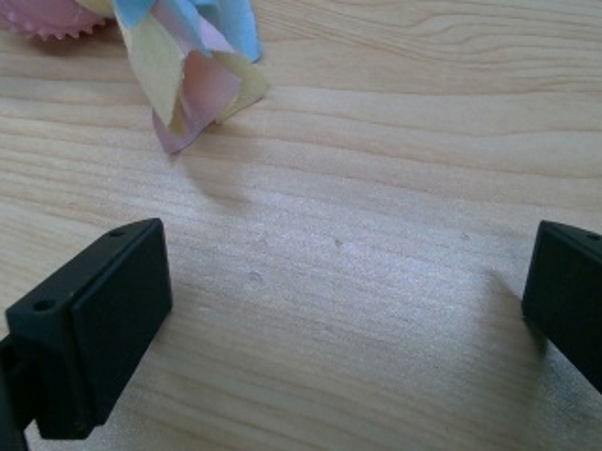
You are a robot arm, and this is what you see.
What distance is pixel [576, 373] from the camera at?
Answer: I'd estimate 8.9 centimetres.
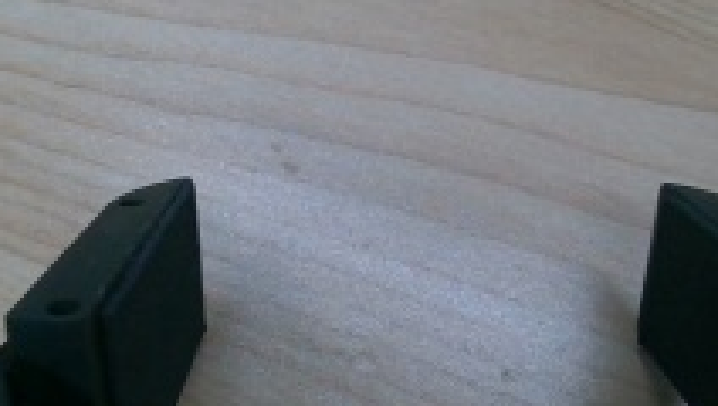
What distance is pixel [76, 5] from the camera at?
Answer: I'd estimate 13.4 centimetres.
